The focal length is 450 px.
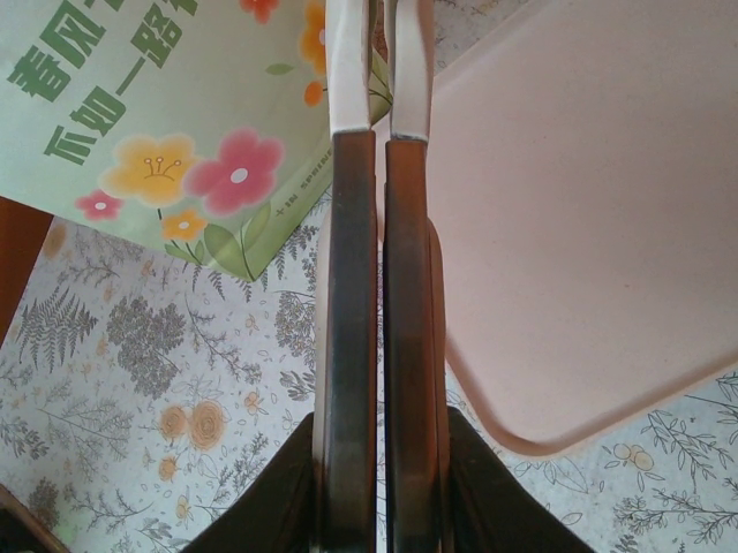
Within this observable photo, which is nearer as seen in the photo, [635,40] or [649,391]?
[649,391]

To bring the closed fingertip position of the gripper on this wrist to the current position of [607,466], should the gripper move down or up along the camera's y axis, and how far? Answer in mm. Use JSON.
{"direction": "down", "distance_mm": 69}

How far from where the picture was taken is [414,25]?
87 mm

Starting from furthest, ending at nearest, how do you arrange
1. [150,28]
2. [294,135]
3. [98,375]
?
[98,375]
[294,135]
[150,28]

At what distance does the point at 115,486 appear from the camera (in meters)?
0.410

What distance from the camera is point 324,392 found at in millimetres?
72

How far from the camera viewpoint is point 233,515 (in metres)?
0.059

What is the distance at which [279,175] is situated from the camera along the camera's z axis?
328 millimetres

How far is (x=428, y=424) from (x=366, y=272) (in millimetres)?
27

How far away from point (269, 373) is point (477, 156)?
233mm

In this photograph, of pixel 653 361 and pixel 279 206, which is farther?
pixel 279 206

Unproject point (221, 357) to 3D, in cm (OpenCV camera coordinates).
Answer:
(-13.0, 6.7, 39.1)

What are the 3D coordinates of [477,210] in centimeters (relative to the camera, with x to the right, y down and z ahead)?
(7.5, -4.9, 31.3)

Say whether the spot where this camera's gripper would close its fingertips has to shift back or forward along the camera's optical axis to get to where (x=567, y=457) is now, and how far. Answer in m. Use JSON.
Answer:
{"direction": "forward", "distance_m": 0.157}

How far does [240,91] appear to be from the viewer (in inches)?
10.26

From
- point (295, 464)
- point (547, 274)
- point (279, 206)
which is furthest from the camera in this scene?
point (279, 206)

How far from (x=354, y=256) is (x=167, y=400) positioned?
0.394 m

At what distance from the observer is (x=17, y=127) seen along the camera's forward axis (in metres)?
0.201

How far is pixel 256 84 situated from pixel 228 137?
0.036 metres

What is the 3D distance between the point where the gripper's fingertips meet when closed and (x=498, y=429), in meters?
0.199

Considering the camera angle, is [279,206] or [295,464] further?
[279,206]

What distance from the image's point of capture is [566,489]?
0.249 metres

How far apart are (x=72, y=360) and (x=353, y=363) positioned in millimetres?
534

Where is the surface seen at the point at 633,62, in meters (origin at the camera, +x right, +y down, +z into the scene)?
(0.171, -0.142, 0.289)

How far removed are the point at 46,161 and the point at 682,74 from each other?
1.190ft

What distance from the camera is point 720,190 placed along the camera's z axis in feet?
0.817

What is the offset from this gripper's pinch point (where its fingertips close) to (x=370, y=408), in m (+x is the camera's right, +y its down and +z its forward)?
(-0.002, -0.012, -0.024)
